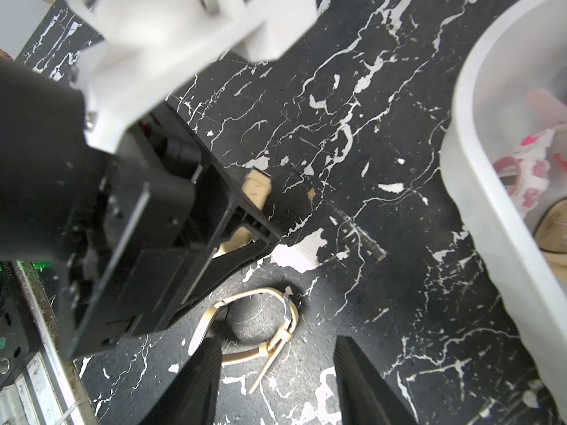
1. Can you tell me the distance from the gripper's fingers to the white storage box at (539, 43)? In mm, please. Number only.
171
